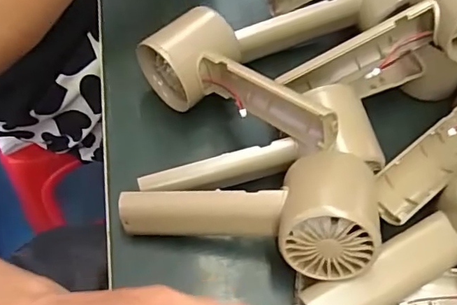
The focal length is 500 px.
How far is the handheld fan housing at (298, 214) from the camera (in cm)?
30.1
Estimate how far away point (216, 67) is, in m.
0.310
